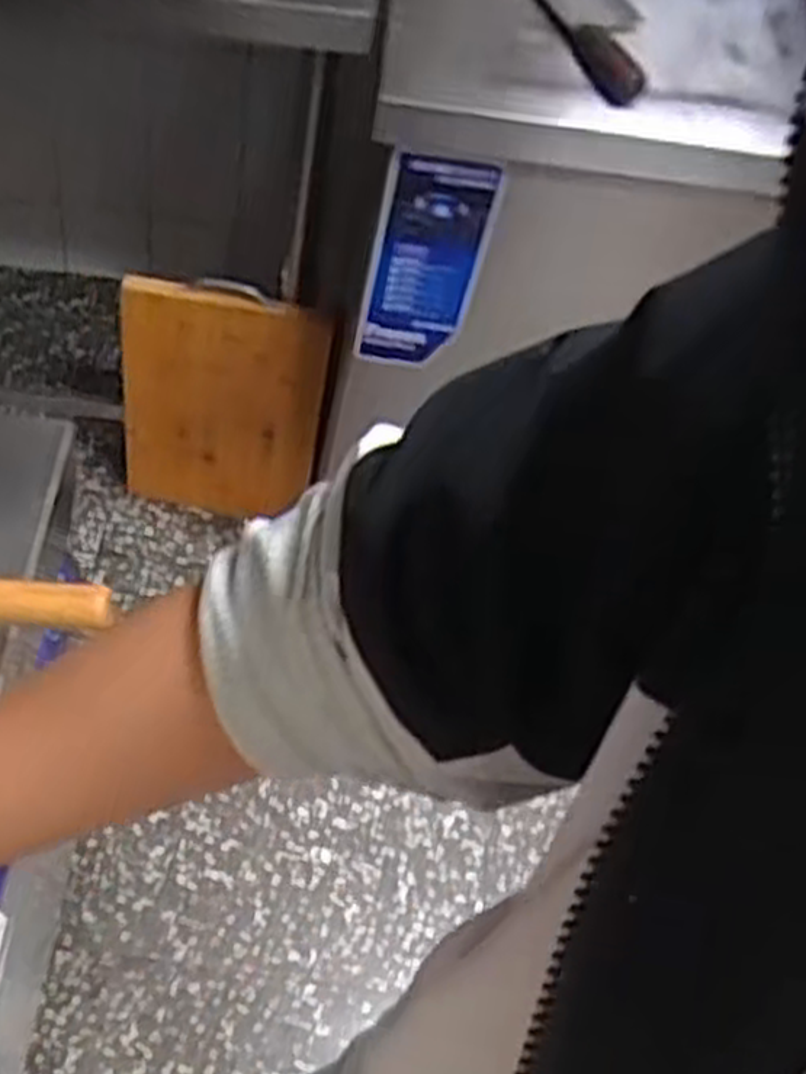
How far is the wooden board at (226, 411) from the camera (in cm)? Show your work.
Edges: (231, 292), (231, 518)
True span: about 32.1 cm
Apparent span = 518 - 292 = 226 px
Focal length: about 1120 px
Distance = focal length * true span / apparent span = 1120 * 32.1 / 226 = 159.1 cm
